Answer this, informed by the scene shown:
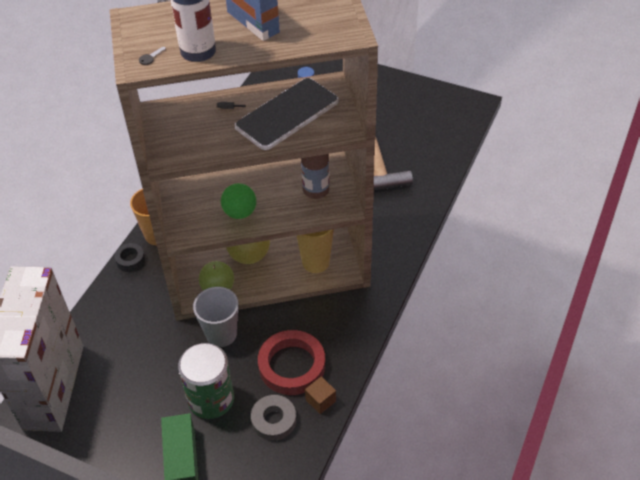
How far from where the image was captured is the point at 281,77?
194.7cm

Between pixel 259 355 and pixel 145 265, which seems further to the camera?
pixel 145 265

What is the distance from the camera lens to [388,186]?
5.636 feet

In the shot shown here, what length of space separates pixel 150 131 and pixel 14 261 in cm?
157.8

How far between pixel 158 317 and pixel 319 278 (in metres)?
0.285

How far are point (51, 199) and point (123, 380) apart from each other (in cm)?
157.1

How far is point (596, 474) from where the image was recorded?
2.262 metres

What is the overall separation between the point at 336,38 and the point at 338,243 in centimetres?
51.4

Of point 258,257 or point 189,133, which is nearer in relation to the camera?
point 189,133

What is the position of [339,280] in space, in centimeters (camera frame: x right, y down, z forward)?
(3.4, 7.0, 157.8)

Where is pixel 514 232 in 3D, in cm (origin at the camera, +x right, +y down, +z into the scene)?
(59.4, -2.3, 277.1)

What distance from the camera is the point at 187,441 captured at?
134.8 cm

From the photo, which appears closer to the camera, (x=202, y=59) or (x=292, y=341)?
(x=202, y=59)

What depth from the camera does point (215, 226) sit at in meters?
1.439

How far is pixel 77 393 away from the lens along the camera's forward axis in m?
1.460

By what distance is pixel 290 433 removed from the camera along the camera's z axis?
4.611 ft

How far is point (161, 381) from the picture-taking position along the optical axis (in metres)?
1.471
